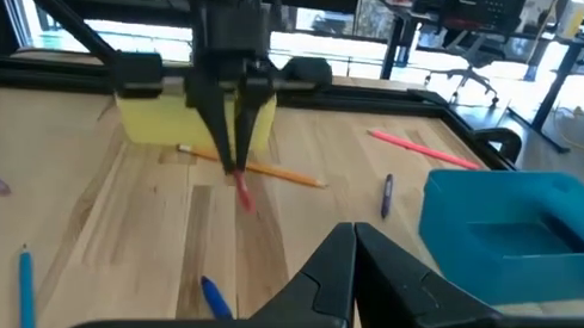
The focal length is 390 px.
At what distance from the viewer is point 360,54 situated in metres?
3.453

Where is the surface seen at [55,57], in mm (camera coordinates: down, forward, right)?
(-166, 634, -369)

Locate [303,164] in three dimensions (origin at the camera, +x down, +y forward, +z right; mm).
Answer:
(0, 484, 16)

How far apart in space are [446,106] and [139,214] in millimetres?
545

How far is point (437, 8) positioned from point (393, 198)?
2.041m

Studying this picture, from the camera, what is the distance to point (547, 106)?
290.4 centimetres

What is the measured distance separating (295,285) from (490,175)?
0.384 meters

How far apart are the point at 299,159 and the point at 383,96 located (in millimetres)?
276

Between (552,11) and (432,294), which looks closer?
(432,294)

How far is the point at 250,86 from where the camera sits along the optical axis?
1.090ft

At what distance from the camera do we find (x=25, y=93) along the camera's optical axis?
21.66 inches

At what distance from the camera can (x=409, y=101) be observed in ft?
2.263

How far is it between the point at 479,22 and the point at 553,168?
1138 millimetres

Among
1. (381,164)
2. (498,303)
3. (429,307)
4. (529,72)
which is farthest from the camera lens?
(529,72)

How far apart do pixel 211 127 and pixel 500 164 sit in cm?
41.1

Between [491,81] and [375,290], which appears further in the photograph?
[491,81]

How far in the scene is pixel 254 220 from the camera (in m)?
0.385

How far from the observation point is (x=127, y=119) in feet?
1.519

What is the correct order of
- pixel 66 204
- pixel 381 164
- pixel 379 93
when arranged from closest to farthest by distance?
1. pixel 66 204
2. pixel 381 164
3. pixel 379 93

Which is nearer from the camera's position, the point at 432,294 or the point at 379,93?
the point at 432,294

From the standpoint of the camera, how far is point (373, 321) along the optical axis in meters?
0.079

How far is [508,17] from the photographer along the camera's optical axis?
2086 mm

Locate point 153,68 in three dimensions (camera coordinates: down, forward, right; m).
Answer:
(-0.078, 0.327, -0.113)
